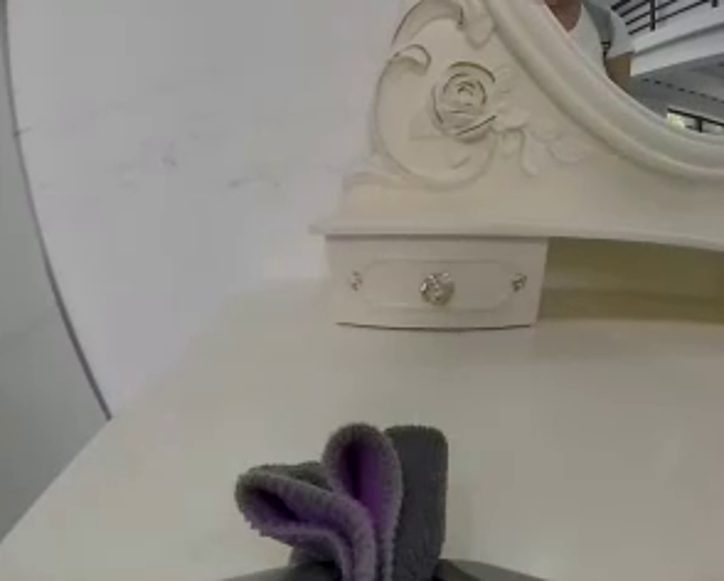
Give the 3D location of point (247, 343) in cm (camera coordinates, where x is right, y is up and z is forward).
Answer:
(-9.8, -4.3, 30.8)

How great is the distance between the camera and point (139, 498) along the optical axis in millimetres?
154

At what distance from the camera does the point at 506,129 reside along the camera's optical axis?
1.139 ft

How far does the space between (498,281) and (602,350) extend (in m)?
0.10

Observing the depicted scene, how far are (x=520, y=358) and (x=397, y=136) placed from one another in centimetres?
24.0

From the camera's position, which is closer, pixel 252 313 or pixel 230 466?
pixel 230 466

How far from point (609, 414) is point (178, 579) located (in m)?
0.24

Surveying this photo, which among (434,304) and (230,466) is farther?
(434,304)

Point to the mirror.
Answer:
(675, 11)

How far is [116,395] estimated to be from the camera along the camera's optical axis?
1.919 feet

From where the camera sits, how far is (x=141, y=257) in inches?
19.25

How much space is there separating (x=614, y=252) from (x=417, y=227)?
0.838ft

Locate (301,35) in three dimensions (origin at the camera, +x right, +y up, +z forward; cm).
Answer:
(-6.6, 27.9, 38.0)

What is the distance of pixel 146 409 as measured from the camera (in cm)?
22.6

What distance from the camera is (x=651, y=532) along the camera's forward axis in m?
0.11

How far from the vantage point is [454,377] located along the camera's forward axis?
0.767ft

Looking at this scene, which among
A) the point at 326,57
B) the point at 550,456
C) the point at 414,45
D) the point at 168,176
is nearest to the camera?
the point at 550,456

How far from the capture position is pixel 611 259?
368mm
